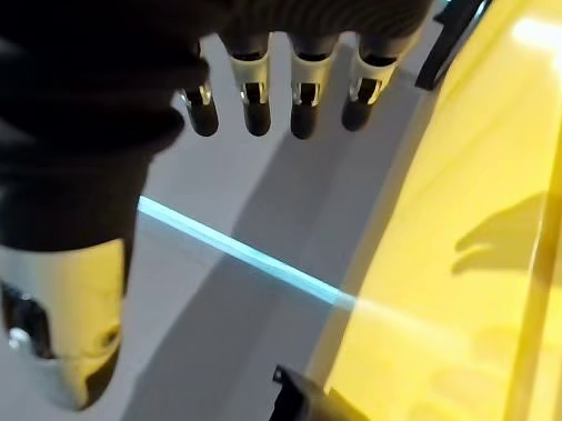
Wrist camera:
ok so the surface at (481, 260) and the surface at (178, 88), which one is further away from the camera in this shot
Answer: the surface at (481, 260)
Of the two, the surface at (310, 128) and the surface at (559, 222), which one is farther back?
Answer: the surface at (310, 128)
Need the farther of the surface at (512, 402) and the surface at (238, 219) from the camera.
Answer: the surface at (238, 219)
